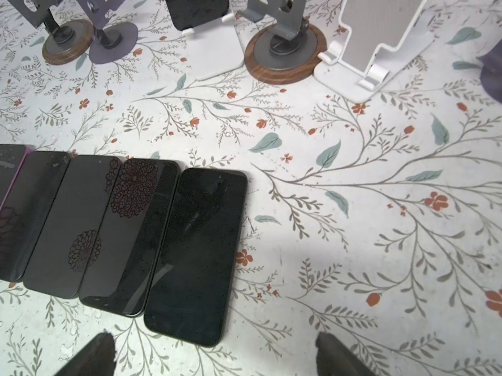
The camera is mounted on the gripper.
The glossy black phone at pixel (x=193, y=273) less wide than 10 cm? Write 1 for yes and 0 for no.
1
